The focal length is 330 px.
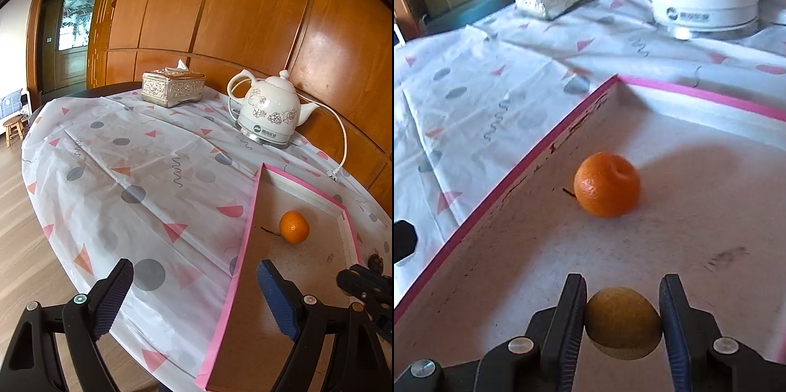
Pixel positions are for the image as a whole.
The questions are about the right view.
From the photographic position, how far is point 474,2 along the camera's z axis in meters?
3.24

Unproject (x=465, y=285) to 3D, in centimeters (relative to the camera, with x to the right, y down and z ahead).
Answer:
(-8.1, 5.7, 19.6)

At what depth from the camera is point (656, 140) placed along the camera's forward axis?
0.24m

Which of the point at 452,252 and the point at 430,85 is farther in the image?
the point at 430,85

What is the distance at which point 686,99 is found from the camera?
241mm

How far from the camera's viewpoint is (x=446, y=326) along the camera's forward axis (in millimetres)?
180

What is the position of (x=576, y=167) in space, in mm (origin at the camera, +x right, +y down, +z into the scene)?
(-10, -21, 241)

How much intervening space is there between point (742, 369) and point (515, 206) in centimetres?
18.4

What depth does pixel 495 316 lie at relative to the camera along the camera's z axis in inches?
7.04

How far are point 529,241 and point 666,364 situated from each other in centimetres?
11.4

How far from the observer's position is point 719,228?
18.4cm

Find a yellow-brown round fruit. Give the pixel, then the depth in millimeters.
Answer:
(624, 322), 102 millimeters

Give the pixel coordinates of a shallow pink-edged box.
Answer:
(544, 155)

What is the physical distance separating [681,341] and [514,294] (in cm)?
12.9

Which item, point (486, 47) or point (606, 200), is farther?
point (486, 47)

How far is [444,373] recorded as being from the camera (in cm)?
7.1

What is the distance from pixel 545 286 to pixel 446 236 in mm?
96

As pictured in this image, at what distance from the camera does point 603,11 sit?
46.4 cm

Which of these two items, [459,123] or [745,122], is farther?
[459,123]

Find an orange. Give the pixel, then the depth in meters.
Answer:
(607, 185), 0.184 meters
